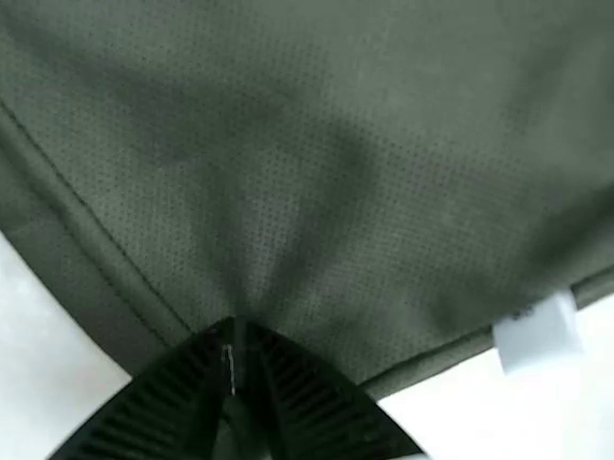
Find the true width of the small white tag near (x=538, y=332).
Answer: 1.3 cm.
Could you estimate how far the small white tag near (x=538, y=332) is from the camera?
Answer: 11.7 cm.
